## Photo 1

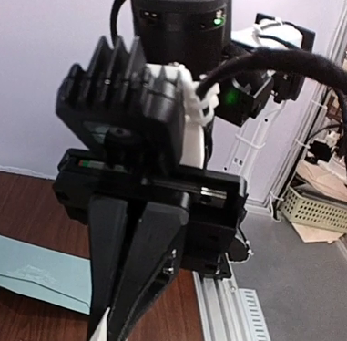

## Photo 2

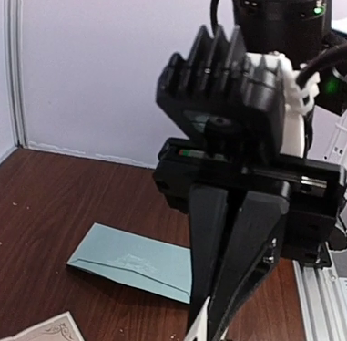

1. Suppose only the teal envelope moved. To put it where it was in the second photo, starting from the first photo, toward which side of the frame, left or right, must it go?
right
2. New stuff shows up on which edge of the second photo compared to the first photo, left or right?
left
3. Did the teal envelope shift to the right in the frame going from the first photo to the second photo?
yes
